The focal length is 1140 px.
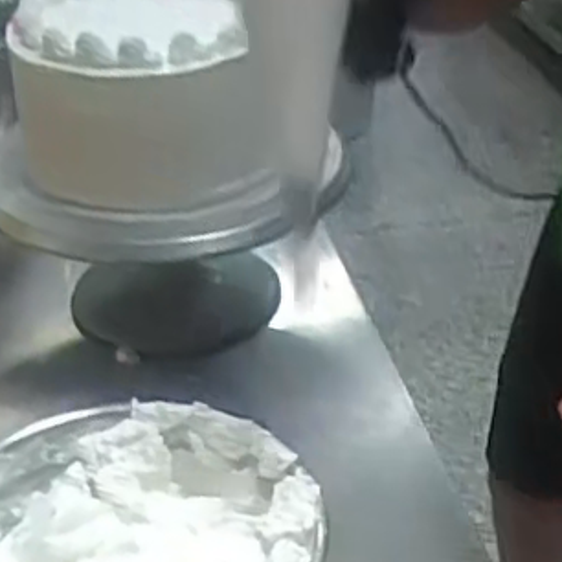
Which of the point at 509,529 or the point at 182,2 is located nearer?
the point at 182,2

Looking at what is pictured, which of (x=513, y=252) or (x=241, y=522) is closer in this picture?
(x=241, y=522)

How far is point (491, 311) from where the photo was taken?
2126 mm

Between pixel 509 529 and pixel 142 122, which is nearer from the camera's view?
pixel 142 122

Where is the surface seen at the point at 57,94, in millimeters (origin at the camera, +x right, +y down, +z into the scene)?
(-152, -127, 790)

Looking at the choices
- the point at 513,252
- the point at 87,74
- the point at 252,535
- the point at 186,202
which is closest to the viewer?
the point at 252,535

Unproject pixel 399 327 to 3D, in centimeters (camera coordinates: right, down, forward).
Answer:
(21.6, 8.6, 207.1)

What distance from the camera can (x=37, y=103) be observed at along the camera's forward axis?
0.81 meters

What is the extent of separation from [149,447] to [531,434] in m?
0.66

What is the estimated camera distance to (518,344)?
1146 millimetres

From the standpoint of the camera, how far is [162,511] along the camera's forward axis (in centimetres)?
61.7

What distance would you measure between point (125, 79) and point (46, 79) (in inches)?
2.66

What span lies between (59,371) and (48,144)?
19.6 centimetres

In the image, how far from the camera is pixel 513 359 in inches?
45.58

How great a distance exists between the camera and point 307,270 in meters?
0.94

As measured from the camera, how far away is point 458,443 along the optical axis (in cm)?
189.0

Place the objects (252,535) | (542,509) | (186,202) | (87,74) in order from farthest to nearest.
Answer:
(542,509)
(186,202)
(87,74)
(252,535)

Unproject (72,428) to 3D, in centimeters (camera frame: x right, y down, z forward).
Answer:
(-11.9, 8.4, 64.8)

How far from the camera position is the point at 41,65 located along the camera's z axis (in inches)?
30.54

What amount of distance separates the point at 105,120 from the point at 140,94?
0.154ft

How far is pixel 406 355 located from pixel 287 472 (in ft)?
4.59

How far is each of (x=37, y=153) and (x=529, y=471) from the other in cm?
64.6

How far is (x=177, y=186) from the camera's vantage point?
831mm
